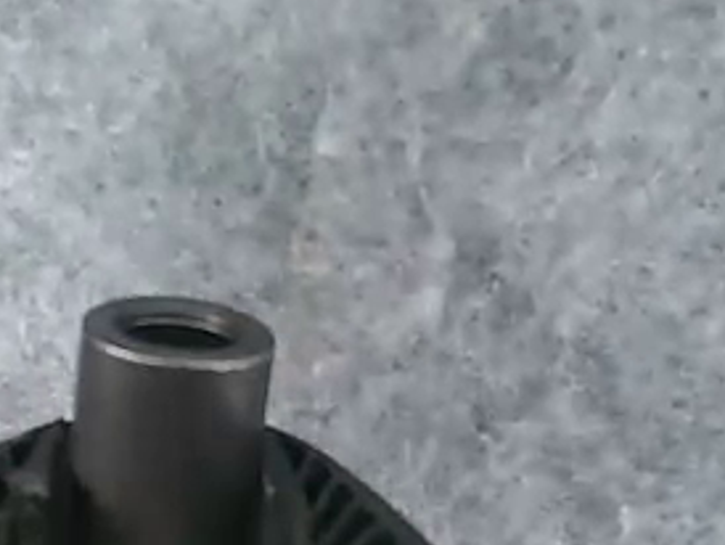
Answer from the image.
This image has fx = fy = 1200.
Q: What distance is there between the upright dark sleeve @ [165, 432] and the spot at [133, 260]? Reply in plain English.
A: Taking depth into account, the upright dark sleeve @ [165, 432] and the spot at [133, 260] are 1.6 in apart.
Q: What distance is there between the spot at [11, 220] and the spot at [530, 178]? Reply in plain English.
A: Taking depth into account, the spot at [11, 220] and the spot at [530, 178] are 2.6 in apart.
Q: What distance is there between the spot at [168, 480] and the spot at [284, 493]? Reply in plain English.
A: Taking depth into account, the spot at [168, 480] and the spot at [284, 493] are 0.5 in apart.
Q: What distance is there between the spot at [120, 474] and the spot at [101, 56]? Reply in plain English.
A: Taking depth into account, the spot at [120, 474] and the spot at [101, 56] are 2.3 in apart.
Q: Determine whether the spot at [133, 260] is located at a distance greater than 3 in from the camera.
A: yes
Q: At what distance from the camera does the upright dark sleeve @ [165, 432] appear? Reply in plain English.
A: The upright dark sleeve @ [165, 432] has a depth from the camera of 4.5 in.
